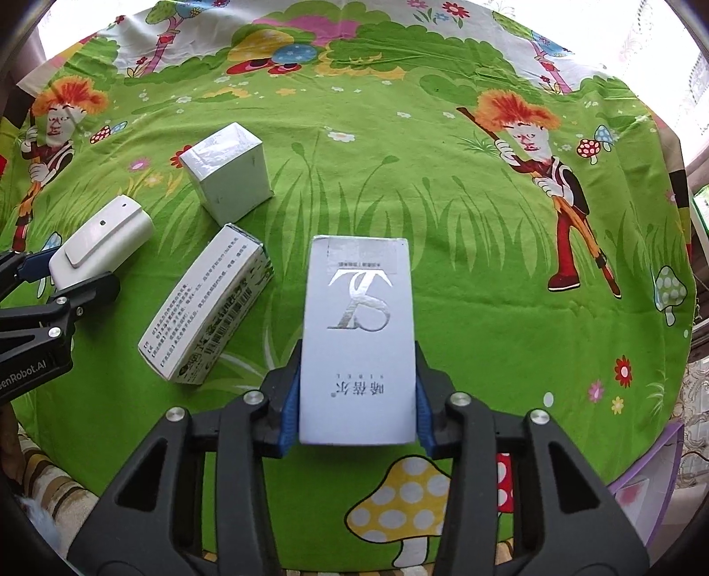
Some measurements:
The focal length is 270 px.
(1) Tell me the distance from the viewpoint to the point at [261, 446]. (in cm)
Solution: 6.5
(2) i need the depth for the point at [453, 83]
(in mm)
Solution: 248
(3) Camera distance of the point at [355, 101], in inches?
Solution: 8.8
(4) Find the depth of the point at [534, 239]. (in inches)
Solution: 6.9
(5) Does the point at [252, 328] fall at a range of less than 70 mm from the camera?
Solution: nope
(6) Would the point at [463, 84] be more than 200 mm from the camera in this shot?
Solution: yep
